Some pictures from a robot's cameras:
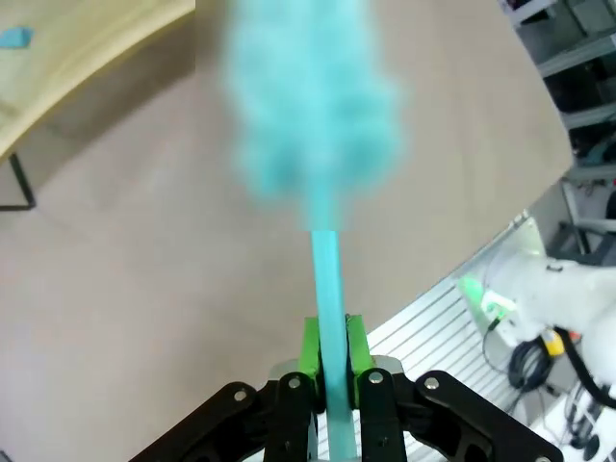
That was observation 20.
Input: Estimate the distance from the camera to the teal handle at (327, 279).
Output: 0.115 metres
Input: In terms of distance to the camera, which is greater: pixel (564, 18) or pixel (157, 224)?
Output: Pixel (564, 18)
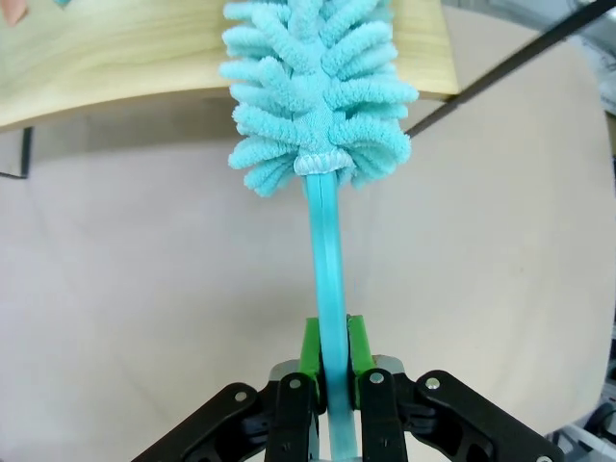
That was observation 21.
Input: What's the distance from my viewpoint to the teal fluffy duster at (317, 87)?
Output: 0.105 metres
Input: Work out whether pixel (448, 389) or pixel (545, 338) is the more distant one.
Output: Pixel (545, 338)
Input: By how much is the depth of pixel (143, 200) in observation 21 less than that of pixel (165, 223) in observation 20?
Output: 0.087 metres
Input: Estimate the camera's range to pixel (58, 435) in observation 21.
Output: 0.301 metres
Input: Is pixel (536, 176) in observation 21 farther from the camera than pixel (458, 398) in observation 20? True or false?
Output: True
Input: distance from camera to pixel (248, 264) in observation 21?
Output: 0.330 metres
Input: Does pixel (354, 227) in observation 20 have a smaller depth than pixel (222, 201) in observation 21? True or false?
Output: False
